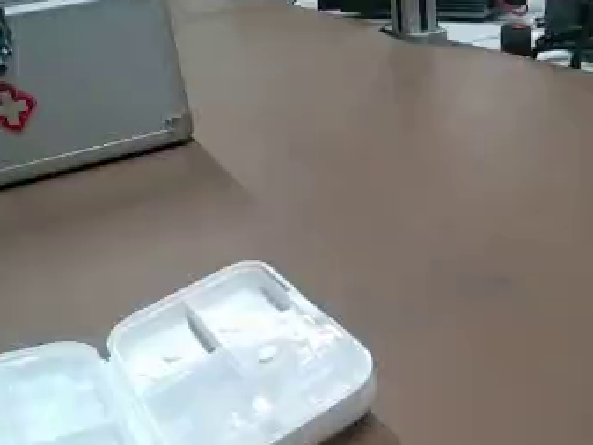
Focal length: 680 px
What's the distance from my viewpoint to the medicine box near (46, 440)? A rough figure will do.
0.23 metres.
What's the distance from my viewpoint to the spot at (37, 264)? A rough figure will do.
0.39 metres.
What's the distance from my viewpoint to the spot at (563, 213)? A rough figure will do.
0.36 metres.
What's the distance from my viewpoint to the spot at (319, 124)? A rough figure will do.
0.56 metres.
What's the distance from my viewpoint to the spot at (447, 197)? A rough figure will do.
0.40 metres.
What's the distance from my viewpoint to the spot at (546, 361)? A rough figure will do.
0.25 metres.
